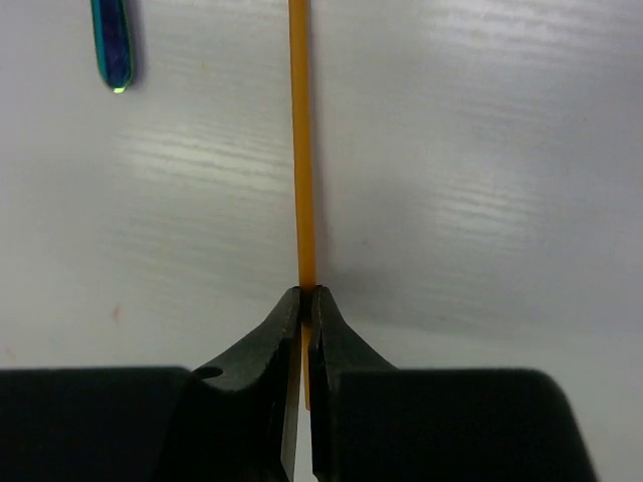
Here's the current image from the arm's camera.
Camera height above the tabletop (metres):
0.133
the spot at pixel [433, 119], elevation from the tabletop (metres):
0.000
